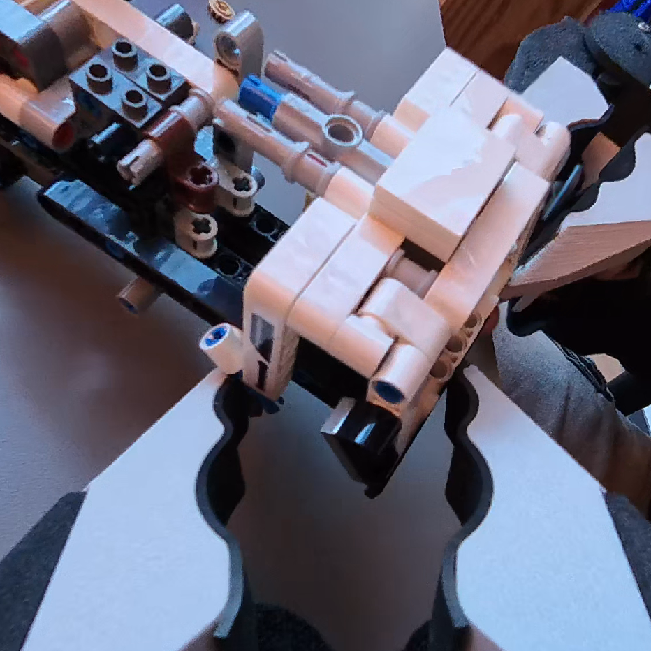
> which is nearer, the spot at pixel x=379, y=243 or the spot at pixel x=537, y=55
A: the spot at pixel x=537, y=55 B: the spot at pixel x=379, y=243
B
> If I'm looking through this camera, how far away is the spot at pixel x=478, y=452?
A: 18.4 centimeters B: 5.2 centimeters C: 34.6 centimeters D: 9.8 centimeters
D
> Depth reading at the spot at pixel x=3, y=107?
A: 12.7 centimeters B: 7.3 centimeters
A
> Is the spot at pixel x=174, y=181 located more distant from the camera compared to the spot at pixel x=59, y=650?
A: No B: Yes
B
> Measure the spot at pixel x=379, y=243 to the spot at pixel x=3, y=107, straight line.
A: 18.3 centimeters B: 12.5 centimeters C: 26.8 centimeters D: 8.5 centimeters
D
